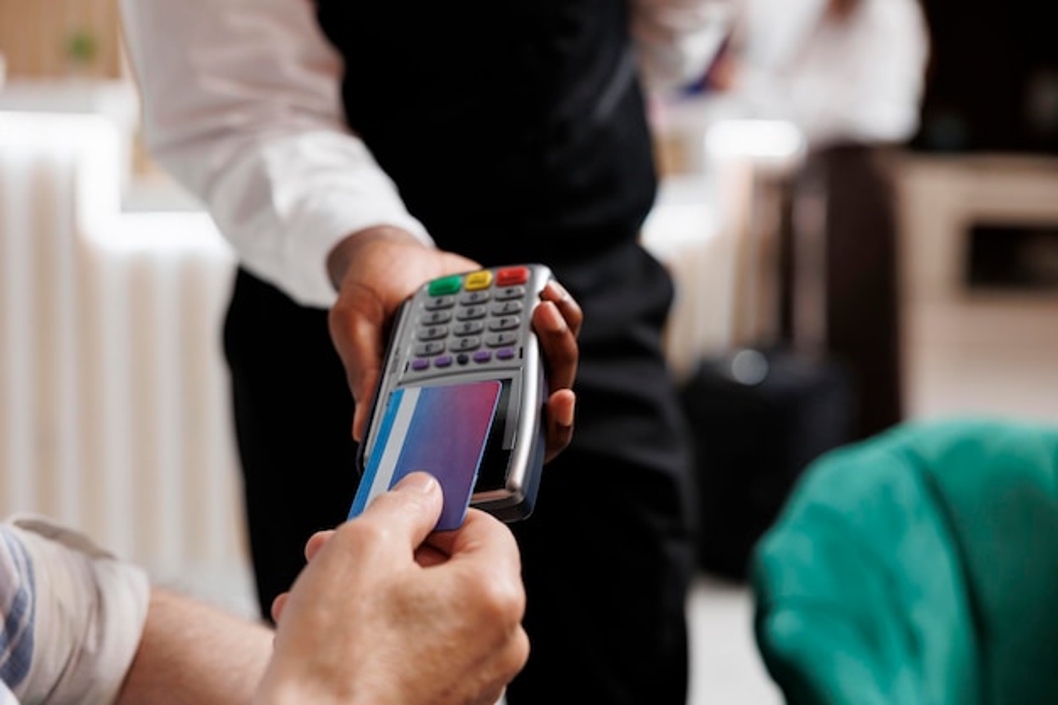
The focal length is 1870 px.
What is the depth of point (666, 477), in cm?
123.2
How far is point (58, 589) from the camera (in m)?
0.924
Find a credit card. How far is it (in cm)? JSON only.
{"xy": [431, 443], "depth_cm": 85.3}
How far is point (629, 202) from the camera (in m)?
1.232
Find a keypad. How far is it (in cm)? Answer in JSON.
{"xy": [470, 320], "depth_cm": 92.6}
